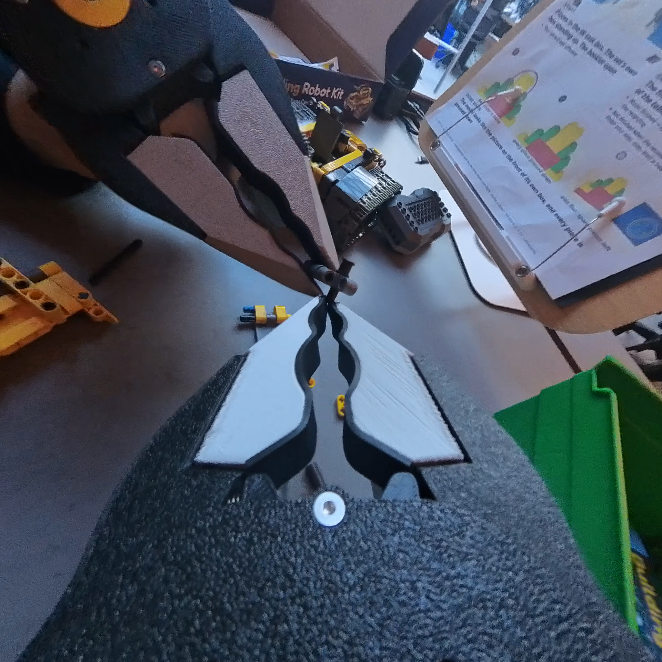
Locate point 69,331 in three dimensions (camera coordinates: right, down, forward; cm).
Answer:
(-15.6, 0.0, 16.6)

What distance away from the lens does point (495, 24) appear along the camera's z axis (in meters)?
3.13

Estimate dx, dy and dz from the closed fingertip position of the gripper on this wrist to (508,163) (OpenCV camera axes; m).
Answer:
(0.191, -0.165, 0.146)

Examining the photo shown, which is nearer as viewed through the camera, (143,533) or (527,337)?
(143,533)

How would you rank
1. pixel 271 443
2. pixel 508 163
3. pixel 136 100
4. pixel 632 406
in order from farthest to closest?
1. pixel 508 163
2. pixel 632 406
3. pixel 136 100
4. pixel 271 443

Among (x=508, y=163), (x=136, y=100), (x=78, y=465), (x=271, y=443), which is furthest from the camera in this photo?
(x=508, y=163)

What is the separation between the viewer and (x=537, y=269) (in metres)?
0.27

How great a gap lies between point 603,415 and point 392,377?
0.537 ft

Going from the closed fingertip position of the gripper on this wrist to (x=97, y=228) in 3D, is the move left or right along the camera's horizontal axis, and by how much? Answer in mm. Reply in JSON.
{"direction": "left", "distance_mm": 171}

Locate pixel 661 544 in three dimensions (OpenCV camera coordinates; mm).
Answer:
(286, 185, 240)

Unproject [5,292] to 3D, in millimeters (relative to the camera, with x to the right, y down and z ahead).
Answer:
(-169, -20, 145)

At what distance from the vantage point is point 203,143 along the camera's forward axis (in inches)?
5.59

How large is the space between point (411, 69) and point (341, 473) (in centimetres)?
62.6

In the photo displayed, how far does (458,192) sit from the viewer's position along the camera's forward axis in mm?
316

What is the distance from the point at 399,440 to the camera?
2.70 inches

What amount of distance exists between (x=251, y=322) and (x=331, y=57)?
0.53 meters

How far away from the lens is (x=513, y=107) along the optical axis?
30.4cm

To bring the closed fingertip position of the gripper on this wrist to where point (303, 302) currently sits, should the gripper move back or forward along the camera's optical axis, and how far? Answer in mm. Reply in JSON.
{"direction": "forward", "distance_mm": 91}

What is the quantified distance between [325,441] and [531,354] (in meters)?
0.29

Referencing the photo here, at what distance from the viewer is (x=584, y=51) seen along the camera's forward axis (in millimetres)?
271

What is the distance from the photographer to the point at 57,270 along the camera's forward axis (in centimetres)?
16.0

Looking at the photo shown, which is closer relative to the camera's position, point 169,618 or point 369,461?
point 169,618

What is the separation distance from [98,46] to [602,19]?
16.80 inches

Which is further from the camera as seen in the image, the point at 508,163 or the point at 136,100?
the point at 508,163

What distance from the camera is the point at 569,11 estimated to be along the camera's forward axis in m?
0.28

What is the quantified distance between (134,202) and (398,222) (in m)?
0.25

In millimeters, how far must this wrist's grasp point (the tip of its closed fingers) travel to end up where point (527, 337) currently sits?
315
